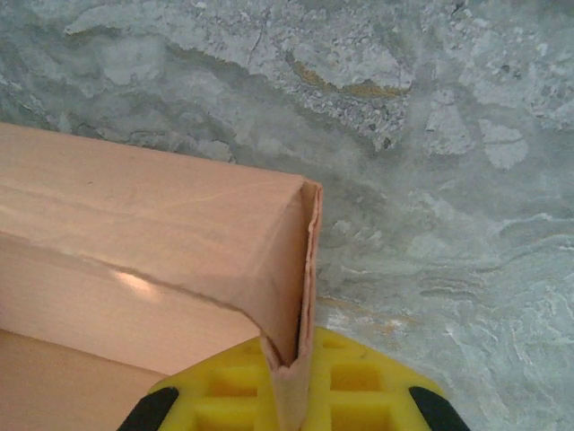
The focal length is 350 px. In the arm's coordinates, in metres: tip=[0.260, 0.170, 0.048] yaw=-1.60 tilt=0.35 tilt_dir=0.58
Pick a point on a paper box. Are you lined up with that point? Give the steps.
Paper box: pixel (152, 224)
Going straight down, the gripper lands at: (311, 299)
Error right in the picture ≈ -0.028 m
Error up in the picture ≈ 0.036 m
Picture right, in the arm's axes = (cos(yaw), sin(yaw)) = (cos(-1.60), sin(-1.60)) = (-0.029, -1.000)
Picture up, in the arm's axes = (-sin(yaw), cos(yaw)) = (1.000, -0.029)
Move = error right × picture right + error up × picture up = -0.028 × (-0.029, -1.000) + 0.036 × (1.000, -0.029) = (0.037, 0.027) m
Goal = tip + move = (0.260, 0.170) + (0.037, 0.027) = (0.297, 0.197) m
Length of the move = √(0.037² + 0.027²) = 0.046 m
Lined up (within 0.02 m)? 0.046 ≥ 0.02, so no
